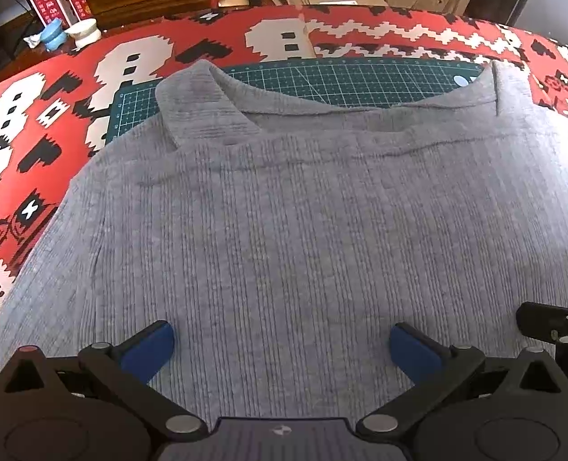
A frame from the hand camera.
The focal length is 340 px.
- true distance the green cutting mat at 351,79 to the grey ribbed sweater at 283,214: 121 mm
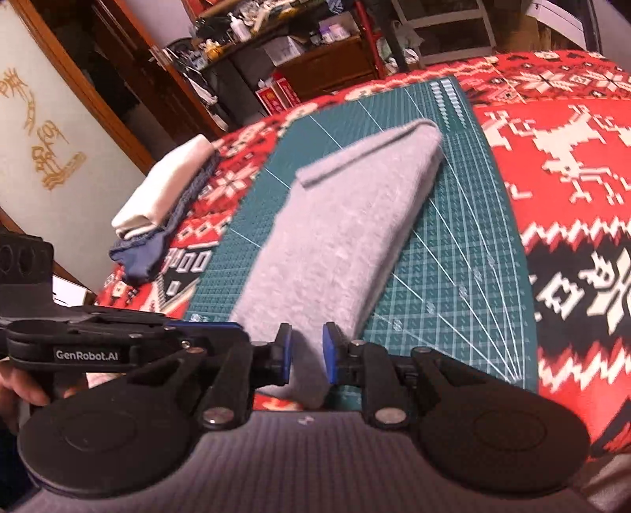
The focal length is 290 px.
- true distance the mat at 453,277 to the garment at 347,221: 80 mm
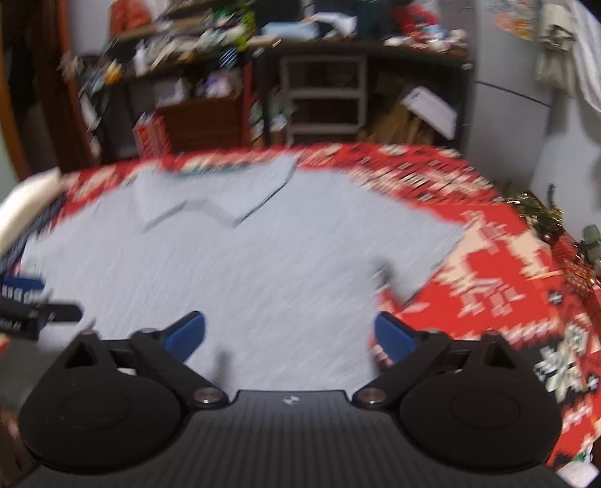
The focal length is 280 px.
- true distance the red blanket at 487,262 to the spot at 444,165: 255 mm
